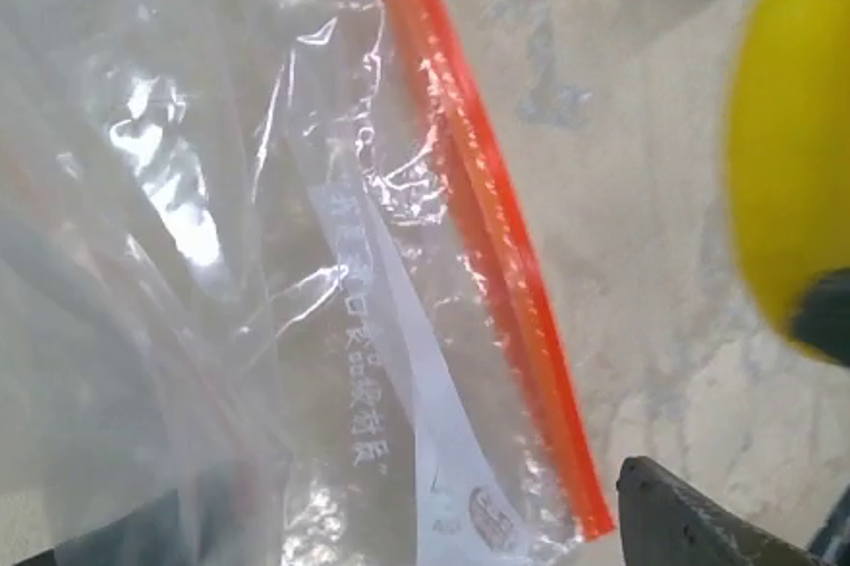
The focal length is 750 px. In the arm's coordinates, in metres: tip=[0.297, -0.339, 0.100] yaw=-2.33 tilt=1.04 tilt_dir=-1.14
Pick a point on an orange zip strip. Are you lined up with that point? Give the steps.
Orange zip strip: at (487, 215)
Going straight down, the gripper lands at: (280, 457)
Error right in the image ≈ 0.071 m
Error up in the image ≈ 0.083 m
Image right, in the arm's axes = (cos(yaw), sin(yaw)) = (cos(-2.33), sin(-2.33)) = (-0.688, -0.725)
Image up, in the arm's axes = (-sin(yaw), cos(yaw)) = (0.725, -0.688)
Move = error right × image right + error up × image up = 0.071 × (-0.688, -0.725) + 0.083 × (0.725, -0.688) = (0.011, -0.109) m
New position = tip + move = (0.297, -0.339) + (0.011, -0.109) = (0.308, -0.448) m
Distance to move = √(0.011² + (-0.109)²) = 0.110 m
Lined up (within 0.02 m)? 0.110 ≥ 0.02, so no
